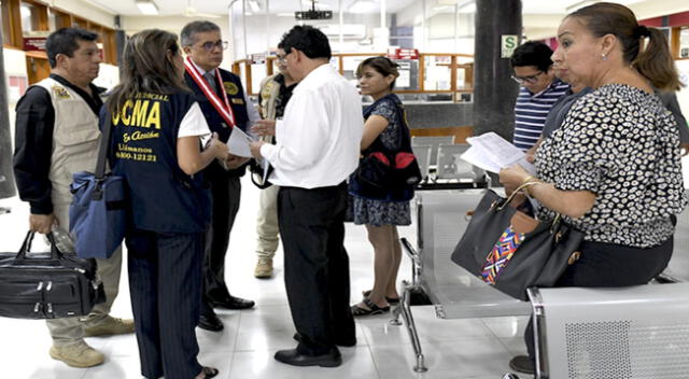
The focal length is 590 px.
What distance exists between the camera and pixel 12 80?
9031 millimetres

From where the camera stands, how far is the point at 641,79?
1517 millimetres

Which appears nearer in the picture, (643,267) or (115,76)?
(643,267)

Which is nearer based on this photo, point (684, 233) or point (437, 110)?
point (684, 233)

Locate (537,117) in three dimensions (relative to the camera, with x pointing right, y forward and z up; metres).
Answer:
(0.96, 2.93, 0.36)

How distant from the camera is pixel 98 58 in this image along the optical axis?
8.96 feet

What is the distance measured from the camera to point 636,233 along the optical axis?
4.83 ft

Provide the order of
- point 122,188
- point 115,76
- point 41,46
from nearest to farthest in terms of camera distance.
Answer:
point 122,188 → point 41,46 → point 115,76

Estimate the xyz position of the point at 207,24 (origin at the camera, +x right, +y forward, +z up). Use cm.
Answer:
(-71, 303, 85)

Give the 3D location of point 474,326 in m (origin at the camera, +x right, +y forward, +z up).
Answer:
(0.69, 3.15, -0.74)

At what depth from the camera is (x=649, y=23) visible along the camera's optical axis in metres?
16.2

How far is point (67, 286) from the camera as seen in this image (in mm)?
2316

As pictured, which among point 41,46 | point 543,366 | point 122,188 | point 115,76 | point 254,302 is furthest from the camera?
point 115,76

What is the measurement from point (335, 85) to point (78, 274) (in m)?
1.27

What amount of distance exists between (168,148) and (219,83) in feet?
3.41

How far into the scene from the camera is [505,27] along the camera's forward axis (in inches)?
256

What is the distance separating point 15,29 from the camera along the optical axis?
10328 millimetres

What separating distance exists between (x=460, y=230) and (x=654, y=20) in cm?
1614

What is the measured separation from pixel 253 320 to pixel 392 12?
12.4 m

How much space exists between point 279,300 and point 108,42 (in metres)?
15.5

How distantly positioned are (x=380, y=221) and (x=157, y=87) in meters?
1.44

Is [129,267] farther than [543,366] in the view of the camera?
Yes

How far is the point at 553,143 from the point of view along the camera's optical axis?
4.80 ft
